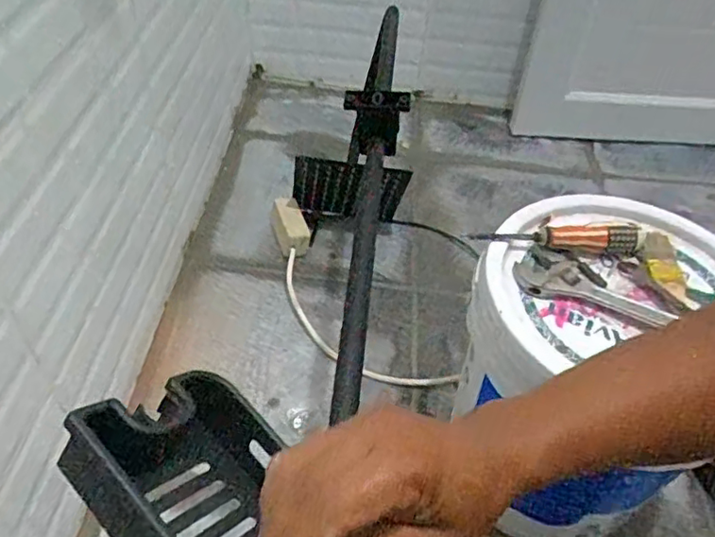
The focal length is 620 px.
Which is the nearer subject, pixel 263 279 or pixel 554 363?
pixel 554 363

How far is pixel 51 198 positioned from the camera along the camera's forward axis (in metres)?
0.596

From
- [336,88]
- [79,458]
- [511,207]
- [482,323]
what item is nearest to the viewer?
[79,458]

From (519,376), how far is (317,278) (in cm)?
53.1

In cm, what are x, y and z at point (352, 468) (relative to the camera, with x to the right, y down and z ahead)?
(-0.2, 8.4, 25.8)

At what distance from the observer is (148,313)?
881 millimetres

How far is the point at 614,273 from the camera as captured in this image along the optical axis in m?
0.646

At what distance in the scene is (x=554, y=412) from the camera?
1.109 ft

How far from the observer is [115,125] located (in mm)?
716

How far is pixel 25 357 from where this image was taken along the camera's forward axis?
0.580m

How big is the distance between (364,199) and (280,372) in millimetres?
332

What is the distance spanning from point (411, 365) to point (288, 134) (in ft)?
1.926

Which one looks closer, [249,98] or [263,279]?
[263,279]

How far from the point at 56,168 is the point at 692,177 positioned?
1.280 meters

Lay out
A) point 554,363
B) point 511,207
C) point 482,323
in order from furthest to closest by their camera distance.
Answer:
point 511,207 > point 482,323 > point 554,363

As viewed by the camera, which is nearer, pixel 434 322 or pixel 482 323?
pixel 482 323

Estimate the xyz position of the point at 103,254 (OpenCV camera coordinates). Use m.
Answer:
(-0.297, -0.016, 0.719)

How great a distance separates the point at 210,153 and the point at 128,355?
1.480 feet

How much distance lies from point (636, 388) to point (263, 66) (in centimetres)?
115.8

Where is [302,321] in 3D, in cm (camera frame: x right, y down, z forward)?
(-8.6, 8.4, 97.0)

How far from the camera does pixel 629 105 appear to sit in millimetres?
1309

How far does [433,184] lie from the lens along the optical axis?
1198 millimetres

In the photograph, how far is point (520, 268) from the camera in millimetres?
637
